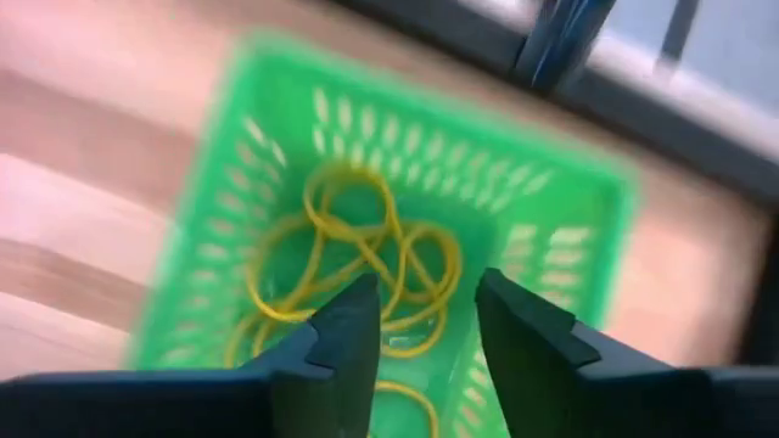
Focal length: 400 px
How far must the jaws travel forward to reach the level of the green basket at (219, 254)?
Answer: ~0.5 centimeters
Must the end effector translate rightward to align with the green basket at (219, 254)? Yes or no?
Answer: No
